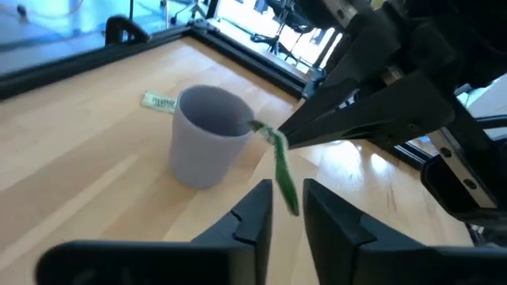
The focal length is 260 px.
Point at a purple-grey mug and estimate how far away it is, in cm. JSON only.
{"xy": [207, 135], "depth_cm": 24.8}
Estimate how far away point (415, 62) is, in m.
0.15
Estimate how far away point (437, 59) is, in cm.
13.9
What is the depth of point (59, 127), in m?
0.30
